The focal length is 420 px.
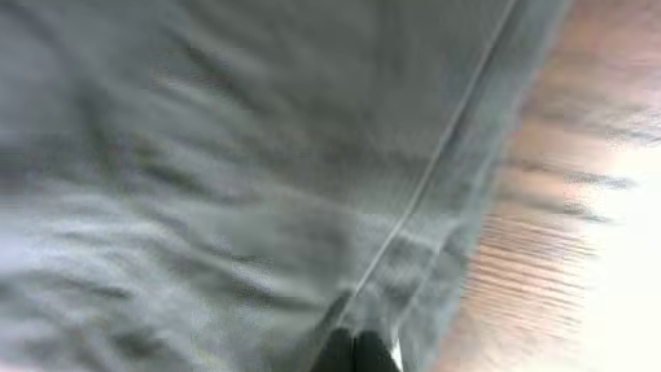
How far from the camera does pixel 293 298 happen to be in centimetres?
12.4

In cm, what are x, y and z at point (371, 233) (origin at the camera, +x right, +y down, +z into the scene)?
(1.0, 1.2, 10.3)

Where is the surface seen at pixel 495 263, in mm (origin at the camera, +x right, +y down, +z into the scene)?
(39, 18, 96)

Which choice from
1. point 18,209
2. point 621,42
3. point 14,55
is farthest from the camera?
point 18,209

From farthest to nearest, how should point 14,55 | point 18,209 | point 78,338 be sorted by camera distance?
point 78,338
point 18,209
point 14,55

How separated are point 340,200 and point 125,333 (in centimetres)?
12.2

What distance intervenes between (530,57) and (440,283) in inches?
2.28

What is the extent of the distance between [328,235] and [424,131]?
38 mm

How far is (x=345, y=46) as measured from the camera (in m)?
0.081

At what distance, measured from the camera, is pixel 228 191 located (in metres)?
0.111

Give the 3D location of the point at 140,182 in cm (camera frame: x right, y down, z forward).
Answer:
(-5.2, -0.1, 11.9)

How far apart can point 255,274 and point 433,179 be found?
0.062 metres

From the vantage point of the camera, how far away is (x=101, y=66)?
0.338ft

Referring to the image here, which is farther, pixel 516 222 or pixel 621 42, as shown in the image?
pixel 516 222

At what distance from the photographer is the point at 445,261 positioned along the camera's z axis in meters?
0.101

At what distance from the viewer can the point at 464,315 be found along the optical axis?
108 millimetres

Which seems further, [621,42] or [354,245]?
[354,245]

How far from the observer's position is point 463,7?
7.1 centimetres

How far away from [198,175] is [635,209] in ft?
0.326

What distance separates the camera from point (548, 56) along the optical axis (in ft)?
0.231

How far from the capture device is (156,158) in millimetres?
113

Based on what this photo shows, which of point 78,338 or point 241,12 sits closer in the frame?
point 241,12

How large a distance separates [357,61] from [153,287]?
0.351ft
